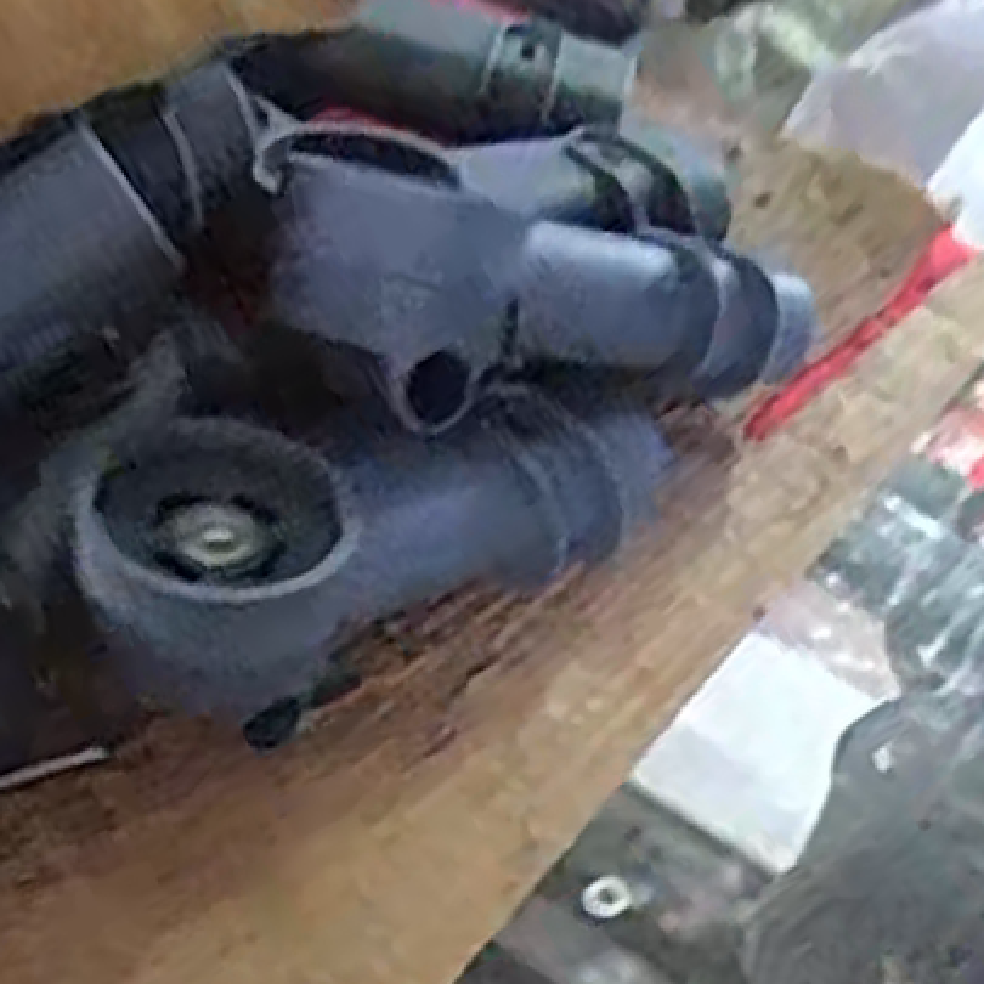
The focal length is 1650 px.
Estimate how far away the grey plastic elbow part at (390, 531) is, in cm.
43.2
